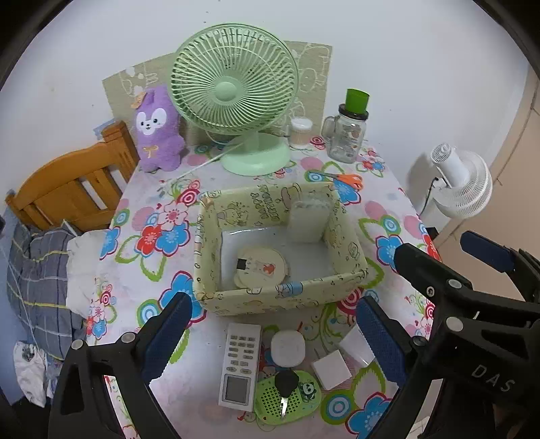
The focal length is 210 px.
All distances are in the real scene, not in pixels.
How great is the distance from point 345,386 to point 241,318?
0.601 ft

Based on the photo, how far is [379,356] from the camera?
0.08 meters

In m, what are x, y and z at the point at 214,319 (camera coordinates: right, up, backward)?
(-0.085, -0.122, -0.278)

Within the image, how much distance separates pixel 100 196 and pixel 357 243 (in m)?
0.83

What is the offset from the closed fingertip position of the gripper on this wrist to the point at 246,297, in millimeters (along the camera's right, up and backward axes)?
(-26, -28, -73)

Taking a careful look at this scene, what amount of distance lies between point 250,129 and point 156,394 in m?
0.47

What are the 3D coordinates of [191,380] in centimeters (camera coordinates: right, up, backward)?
(-11.4, -20.4, -22.5)

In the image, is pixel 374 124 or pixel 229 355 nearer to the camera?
pixel 229 355

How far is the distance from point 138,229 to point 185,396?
0.33 meters

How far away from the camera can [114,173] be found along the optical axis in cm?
53.4

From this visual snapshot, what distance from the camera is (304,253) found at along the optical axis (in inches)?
13.04

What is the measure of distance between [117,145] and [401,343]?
2.232 ft

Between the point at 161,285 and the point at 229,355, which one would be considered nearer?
the point at 229,355

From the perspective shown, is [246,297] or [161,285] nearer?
[246,297]

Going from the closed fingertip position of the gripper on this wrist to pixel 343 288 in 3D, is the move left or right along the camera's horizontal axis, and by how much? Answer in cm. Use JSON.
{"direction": "right", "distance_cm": 8.5}

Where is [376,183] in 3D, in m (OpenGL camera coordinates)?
(0.252, 0.129, -0.448)

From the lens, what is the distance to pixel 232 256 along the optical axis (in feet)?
1.08

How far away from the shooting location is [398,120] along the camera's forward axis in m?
0.52

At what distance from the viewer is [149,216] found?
386 millimetres

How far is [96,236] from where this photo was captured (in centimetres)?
42.9

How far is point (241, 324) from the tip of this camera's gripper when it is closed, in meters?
0.16

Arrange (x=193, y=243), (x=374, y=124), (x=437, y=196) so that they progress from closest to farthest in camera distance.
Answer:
(x=193, y=243), (x=374, y=124), (x=437, y=196)

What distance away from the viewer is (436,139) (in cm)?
56.5

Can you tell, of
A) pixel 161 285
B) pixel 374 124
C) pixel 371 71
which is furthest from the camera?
pixel 374 124

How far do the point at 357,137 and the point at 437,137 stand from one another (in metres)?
0.50

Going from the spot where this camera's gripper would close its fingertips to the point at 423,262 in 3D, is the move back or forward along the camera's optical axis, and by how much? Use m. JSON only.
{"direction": "back", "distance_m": 0.045}

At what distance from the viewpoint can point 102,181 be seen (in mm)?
515
